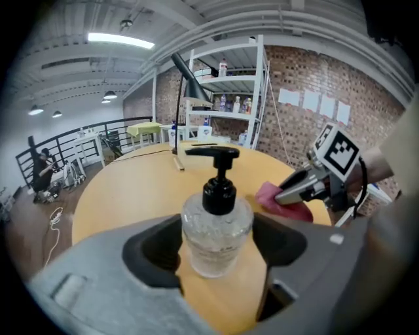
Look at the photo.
Q1. Would you say the soap dispenser at pixel (x=217, y=229) lies more than 50 millimetres from where the camera is?
A1. Yes.

Q2. Find the distance between the spot at pixel (x=298, y=126) and the camera.
A2. Around 1047 millimetres.

Q3. Tell which is farther away: the spot at pixel (x=252, y=171) or the spot at pixel (x=236, y=84).
A3. My answer is the spot at pixel (x=236, y=84).

